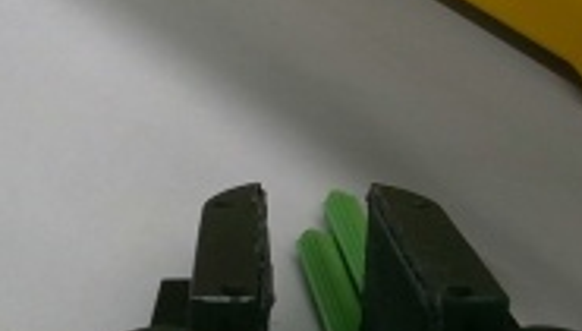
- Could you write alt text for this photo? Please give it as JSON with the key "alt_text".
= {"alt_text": "Close view of two black gripper jaws around two green ridged pieces on a whitish surface, with a yellow edge in the upper right corner."}
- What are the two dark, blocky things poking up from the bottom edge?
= Gripper jaws
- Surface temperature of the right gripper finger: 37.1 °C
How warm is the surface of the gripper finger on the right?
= The right gripper finger's surface is at 37.1 °C.
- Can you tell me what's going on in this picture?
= Two dark gripper fingers reach over a pale surface with a pair of ridged green pieces between them, and part of something yellow shows in the top right corner.
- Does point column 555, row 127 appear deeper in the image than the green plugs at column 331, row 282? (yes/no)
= yes
